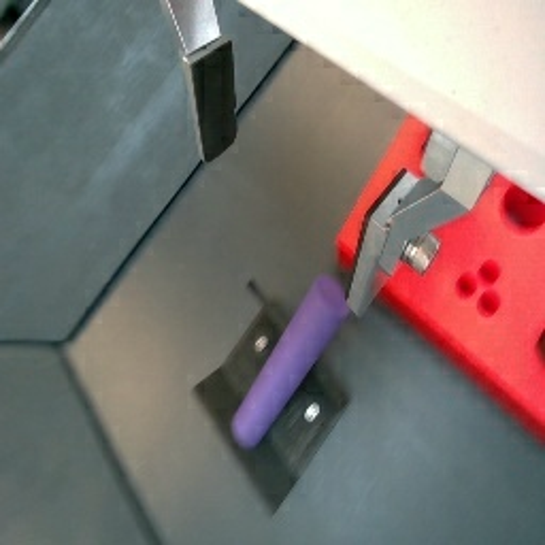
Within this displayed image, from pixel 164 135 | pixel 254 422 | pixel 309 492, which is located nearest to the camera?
pixel 254 422

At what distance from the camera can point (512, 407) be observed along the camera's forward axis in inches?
11.38

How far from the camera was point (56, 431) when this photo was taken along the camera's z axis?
1.237 feet

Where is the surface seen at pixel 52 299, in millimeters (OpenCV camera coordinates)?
(-270, 25, 415)

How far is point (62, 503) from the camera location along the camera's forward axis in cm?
34.1

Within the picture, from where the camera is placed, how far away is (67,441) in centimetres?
37.4

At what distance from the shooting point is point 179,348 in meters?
0.395

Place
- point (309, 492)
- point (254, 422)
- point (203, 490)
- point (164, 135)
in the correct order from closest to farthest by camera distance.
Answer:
point (254, 422)
point (309, 492)
point (203, 490)
point (164, 135)

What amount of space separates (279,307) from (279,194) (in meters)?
0.105

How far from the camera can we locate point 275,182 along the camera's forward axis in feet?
1.346

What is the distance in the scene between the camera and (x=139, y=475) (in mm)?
374

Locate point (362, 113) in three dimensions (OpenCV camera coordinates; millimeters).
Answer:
(117, -145, 402)

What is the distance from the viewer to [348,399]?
1.035ft

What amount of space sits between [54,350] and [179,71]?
1.031 feet

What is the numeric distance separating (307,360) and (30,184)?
355 mm

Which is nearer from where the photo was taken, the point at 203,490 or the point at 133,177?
the point at 203,490

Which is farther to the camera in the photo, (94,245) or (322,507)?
(94,245)

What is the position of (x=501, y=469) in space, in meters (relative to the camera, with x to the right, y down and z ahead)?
(0.212, 0.134, 0.297)

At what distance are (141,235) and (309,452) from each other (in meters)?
0.286

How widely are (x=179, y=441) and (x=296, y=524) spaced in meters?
0.142

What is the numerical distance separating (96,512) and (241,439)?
6.72 inches

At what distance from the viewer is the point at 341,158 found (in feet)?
1.300

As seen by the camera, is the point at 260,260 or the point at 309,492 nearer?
the point at 309,492
